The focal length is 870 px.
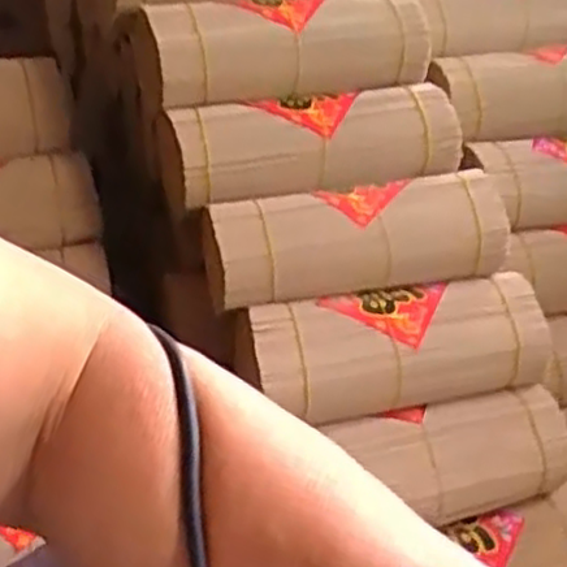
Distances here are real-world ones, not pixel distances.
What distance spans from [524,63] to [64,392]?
38.57 inches

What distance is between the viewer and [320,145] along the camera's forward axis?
942mm

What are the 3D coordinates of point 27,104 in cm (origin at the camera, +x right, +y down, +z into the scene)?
(-31.0, -21.7, 106.2)

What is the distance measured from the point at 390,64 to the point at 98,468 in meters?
0.80

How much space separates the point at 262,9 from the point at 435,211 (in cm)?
29.3

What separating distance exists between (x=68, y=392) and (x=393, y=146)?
75.3cm

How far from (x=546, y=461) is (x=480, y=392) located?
0.320 feet

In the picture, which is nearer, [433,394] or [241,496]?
[241,496]

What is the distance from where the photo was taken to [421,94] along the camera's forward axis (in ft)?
3.19

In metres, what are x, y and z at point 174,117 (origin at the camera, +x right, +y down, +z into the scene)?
(-0.114, -0.175, 0.917)

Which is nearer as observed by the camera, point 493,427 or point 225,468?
point 225,468

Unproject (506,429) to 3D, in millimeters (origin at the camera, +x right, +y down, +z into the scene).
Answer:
(230, 151, 897)

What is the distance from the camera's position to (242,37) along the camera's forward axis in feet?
3.34

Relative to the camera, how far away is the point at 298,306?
2.973ft

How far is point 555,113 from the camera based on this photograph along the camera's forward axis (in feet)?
3.60

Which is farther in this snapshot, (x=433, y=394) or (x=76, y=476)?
(x=433, y=394)

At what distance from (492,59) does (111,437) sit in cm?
97.2

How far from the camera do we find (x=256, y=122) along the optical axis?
0.94 metres

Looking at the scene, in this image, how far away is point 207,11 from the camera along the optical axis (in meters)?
1.03

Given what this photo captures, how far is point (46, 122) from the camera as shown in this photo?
1.07 meters

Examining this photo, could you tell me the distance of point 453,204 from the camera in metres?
0.94

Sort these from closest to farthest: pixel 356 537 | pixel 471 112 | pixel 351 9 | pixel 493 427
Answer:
pixel 356 537 < pixel 493 427 < pixel 351 9 < pixel 471 112

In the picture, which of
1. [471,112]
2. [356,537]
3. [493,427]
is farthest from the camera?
[471,112]
